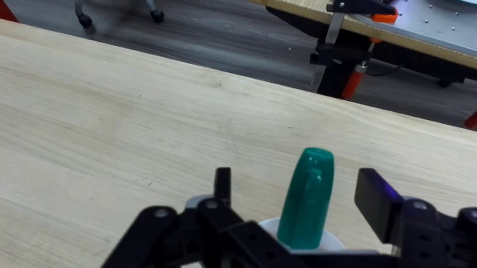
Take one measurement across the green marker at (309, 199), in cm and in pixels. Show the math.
Actual size ≈ 2.0 cm
Endpoints: (286, 194), (328, 203)
Apparent size = √((328 - 286)² + (203 - 194)²) = 43 px
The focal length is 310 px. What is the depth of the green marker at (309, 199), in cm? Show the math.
Depth = focal length × actual size / apparent size = 310 × 2.0 / 43 = 14.4 cm
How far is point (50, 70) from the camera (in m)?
0.338
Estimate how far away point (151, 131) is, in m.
0.298
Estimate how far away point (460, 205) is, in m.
0.257
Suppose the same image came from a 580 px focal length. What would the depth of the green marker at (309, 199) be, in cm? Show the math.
Depth = focal length × actual size / apparent size = 580 × 2.0 / 43 = 27.0 cm
